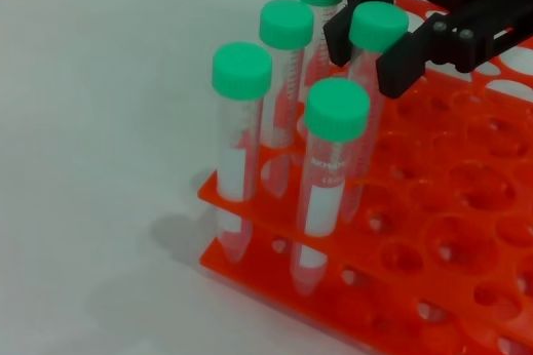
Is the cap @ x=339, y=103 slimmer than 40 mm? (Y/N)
Y
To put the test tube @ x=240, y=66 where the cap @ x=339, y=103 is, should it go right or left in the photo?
right
